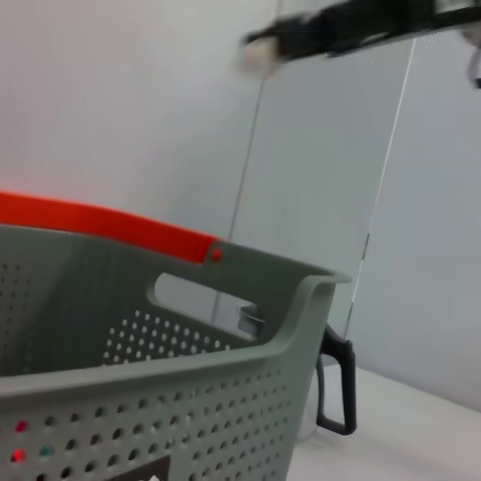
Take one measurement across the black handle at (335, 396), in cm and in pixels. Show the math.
Physical span ≈ 10.1 cm
Edges: (335, 332), (336, 433)
Apparent span = √((336 - 335)² + (433 - 332)²) = 101 px
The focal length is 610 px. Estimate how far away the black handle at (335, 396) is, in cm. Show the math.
Depth = focal length × physical span / apparent span = 610 × 10.1 / 101 = 61.0 cm
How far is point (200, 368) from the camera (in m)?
0.248
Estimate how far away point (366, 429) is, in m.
0.697
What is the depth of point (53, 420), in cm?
20.4
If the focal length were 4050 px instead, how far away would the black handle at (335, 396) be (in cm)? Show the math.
Depth = focal length × physical span / apparent span = 4050 × 10.1 / 101 = 405.0 cm
